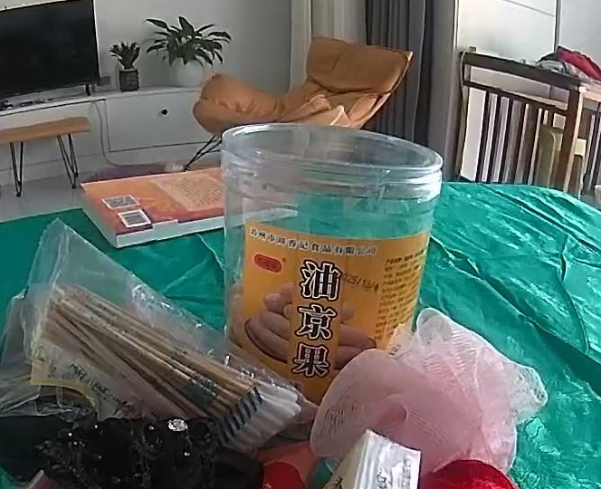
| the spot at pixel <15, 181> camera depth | 2928 millimeters |
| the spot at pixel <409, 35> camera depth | 3125 millimeters |
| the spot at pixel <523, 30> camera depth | 2978 millimeters |
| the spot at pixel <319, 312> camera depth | 285 millimeters |
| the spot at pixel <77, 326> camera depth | 244 millimeters |
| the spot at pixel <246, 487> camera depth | 219 millimeters |
